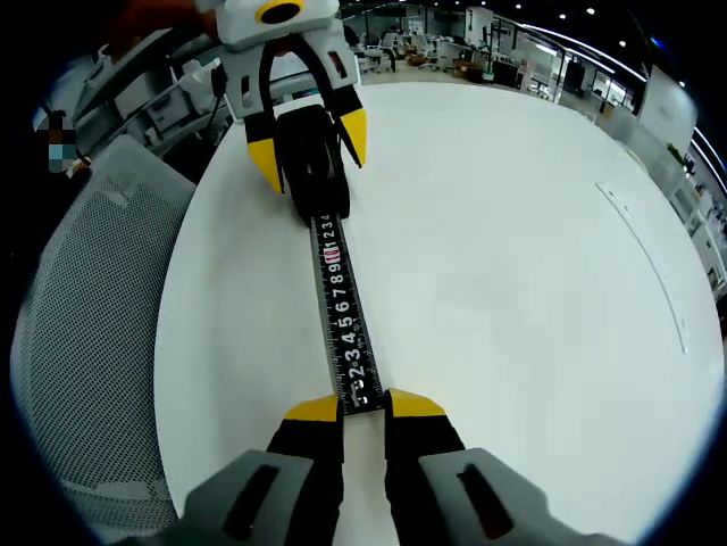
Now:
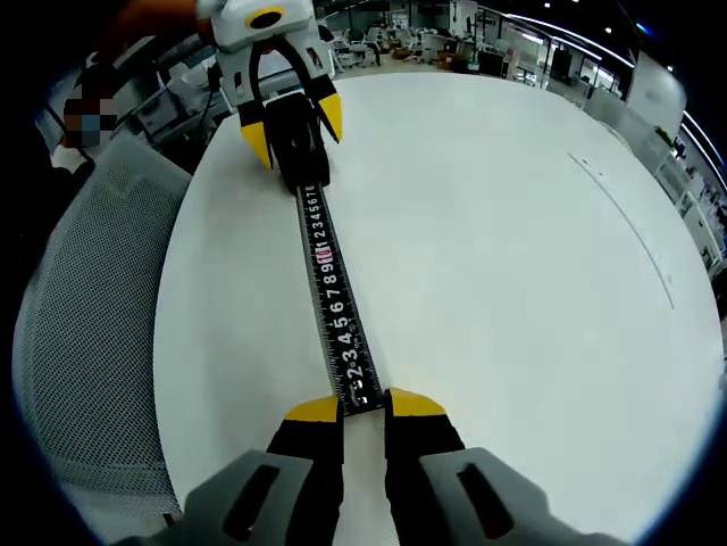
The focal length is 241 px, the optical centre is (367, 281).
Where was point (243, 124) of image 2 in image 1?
[250, 140]
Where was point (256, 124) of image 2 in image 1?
[264, 141]
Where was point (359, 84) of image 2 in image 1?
[377, 93]
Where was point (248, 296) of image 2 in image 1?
[259, 338]
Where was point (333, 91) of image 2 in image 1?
[358, 106]
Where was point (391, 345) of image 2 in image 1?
hidden
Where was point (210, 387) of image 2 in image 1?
[221, 430]
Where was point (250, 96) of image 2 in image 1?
[259, 106]
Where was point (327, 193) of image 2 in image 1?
[345, 222]
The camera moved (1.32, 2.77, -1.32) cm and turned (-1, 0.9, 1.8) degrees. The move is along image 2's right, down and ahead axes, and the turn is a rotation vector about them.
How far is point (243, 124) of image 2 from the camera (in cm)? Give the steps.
Match in image 1: (250, 140)
Lens distortion: too large to triangulate
Depth by eye ~ 15.7 cm
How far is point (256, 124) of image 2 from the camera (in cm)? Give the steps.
Match in image 1: (264, 141)
Lens distortion: too large to triangulate
Depth by eye ~ 16.0 cm
